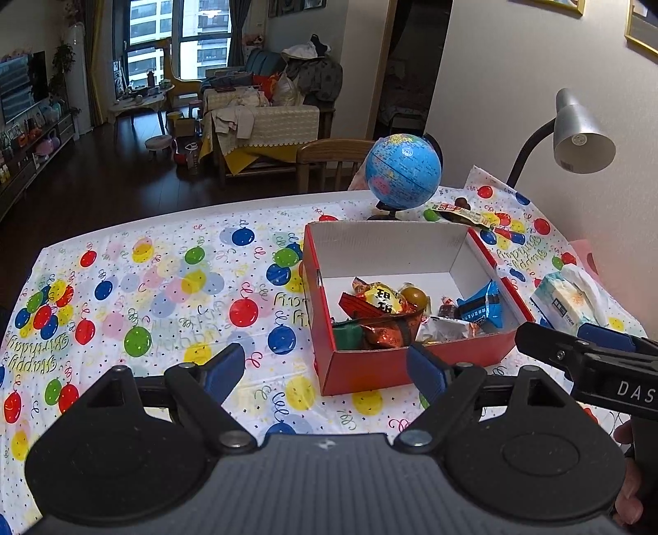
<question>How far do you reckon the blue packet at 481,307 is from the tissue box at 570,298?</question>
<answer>0.213 m.</answer>
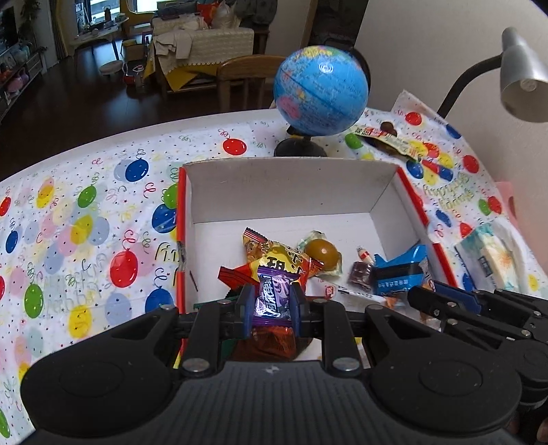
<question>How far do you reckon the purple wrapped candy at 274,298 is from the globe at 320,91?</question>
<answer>0.245 m.</answer>
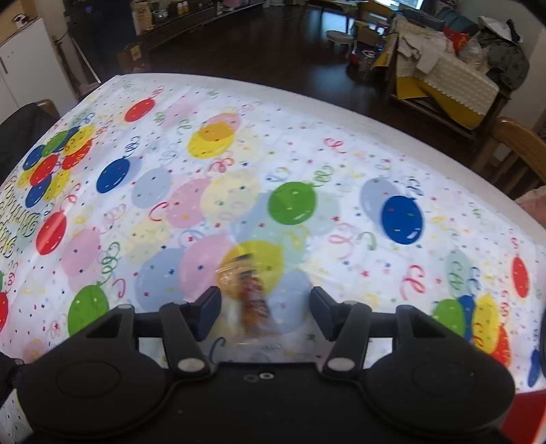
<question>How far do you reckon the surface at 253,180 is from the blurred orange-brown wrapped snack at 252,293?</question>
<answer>0.096 m.</answer>
